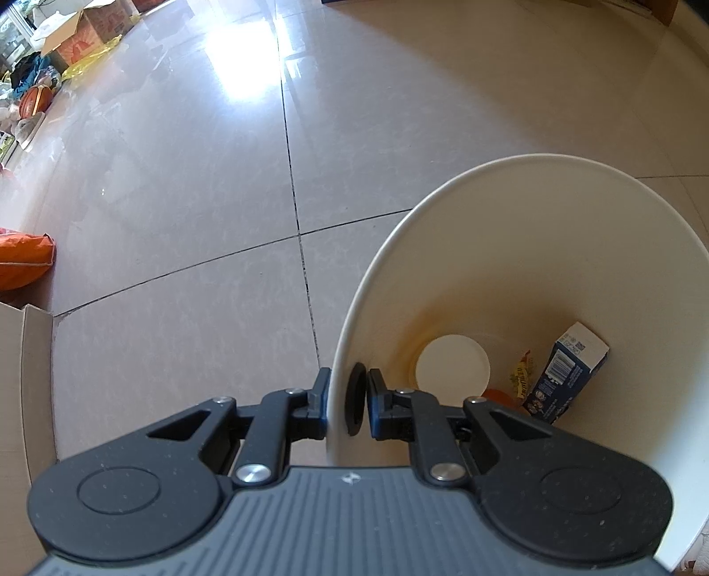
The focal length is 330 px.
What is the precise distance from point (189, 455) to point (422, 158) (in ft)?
1.62

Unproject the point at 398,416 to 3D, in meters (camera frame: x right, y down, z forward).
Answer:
(0.015, 0.036, 0.096)

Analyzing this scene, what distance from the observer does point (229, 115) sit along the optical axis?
54.4 centimetres

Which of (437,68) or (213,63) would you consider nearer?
(437,68)

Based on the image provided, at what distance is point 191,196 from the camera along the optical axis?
1.626 feet

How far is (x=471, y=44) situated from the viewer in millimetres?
545

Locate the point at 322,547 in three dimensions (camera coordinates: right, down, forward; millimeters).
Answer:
(-5, 44, 46)

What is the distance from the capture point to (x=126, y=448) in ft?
0.21

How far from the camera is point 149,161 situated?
54.2 centimetres

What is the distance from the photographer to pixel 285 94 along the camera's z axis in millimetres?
542

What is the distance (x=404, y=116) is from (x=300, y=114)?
0.18 metres

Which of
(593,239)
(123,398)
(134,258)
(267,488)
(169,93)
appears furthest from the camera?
(169,93)

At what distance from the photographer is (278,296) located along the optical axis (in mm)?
413

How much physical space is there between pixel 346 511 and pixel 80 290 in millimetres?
670

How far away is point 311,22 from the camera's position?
628 mm

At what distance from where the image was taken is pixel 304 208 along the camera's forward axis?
0.46 m

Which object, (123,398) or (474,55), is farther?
(474,55)

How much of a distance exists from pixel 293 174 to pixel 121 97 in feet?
2.42

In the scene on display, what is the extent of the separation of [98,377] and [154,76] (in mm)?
823

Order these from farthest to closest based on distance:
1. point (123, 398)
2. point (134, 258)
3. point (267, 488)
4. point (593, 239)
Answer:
point (134, 258)
point (123, 398)
point (593, 239)
point (267, 488)

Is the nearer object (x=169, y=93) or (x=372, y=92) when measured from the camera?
(x=372, y=92)

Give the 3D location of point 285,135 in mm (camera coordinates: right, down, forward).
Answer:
(-108, -275, 507)

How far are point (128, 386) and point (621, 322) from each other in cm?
58.2
